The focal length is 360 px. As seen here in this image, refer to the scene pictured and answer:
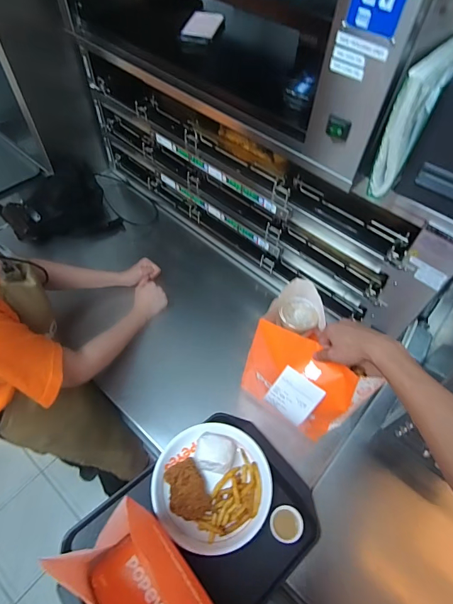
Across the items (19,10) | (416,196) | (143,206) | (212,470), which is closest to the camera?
(416,196)

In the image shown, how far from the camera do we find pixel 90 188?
1.09 meters

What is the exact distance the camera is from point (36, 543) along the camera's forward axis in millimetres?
1274

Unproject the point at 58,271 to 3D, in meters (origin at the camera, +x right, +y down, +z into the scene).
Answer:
(-0.378, -0.069, 0.812)

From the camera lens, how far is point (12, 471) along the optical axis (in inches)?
54.50

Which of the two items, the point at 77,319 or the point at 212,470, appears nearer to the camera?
the point at 212,470

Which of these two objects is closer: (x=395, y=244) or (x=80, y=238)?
(x=395, y=244)

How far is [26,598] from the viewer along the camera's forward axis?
119.5 cm

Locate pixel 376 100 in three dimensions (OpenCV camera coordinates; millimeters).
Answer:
(202, -272, 485)

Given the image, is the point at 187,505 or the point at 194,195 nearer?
the point at 187,505

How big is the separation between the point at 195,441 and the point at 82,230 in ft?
2.26

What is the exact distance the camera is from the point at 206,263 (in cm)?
113.0

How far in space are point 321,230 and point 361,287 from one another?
156 millimetres

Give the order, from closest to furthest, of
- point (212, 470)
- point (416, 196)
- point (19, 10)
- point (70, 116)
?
1. point (416, 196)
2. point (212, 470)
3. point (19, 10)
4. point (70, 116)

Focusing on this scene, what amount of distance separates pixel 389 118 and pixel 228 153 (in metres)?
0.40

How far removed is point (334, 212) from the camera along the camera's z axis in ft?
2.44

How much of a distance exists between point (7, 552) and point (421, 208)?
64.26 inches

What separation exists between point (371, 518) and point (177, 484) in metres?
0.81

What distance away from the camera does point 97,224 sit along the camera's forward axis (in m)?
1.08

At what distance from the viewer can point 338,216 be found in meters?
0.74

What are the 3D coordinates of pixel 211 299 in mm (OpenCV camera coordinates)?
(-43, -6, 1051)

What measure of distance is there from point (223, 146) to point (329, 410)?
1.993 feet

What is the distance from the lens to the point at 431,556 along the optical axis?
98.6 centimetres
